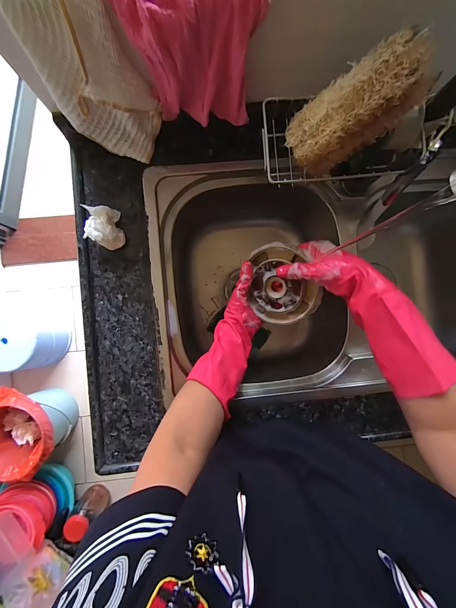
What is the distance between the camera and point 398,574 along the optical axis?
15.4cm

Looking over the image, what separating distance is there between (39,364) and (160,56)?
46.06 inches

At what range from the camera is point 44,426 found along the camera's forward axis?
3.033 feet

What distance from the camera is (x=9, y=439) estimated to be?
979 millimetres

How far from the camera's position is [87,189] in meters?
0.425

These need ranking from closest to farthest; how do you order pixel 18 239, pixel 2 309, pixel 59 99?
1. pixel 59 99
2. pixel 2 309
3. pixel 18 239

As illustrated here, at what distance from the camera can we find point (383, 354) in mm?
316

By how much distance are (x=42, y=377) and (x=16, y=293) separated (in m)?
0.433

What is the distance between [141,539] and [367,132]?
42.3 cm

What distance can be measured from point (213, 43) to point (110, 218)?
0.840 ft

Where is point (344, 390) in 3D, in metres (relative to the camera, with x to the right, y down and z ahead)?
(0.196, 0.145, 0.430)

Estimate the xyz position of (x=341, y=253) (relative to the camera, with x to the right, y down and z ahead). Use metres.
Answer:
(0.154, -0.069, 0.347)

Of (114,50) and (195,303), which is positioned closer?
(114,50)

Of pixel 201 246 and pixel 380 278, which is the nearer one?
pixel 380 278

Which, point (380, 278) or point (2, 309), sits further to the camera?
point (2, 309)

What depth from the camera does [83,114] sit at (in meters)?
0.354

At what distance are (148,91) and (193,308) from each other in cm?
39.1

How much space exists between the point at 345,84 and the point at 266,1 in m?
0.114

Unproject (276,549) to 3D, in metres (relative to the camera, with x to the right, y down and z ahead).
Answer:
(0.031, 0.159, 0.165)

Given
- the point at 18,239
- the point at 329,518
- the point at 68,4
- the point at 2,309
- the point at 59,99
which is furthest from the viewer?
the point at 18,239

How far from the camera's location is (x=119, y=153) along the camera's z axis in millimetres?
417

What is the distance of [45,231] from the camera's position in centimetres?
130.6

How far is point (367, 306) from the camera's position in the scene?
1.052 feet
